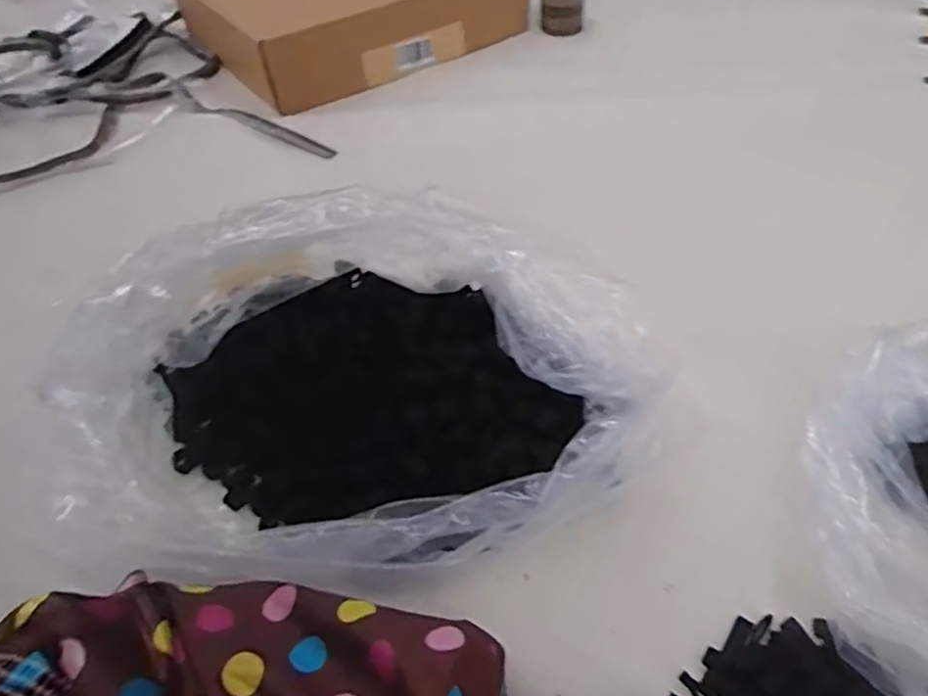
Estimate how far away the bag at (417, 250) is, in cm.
39.0
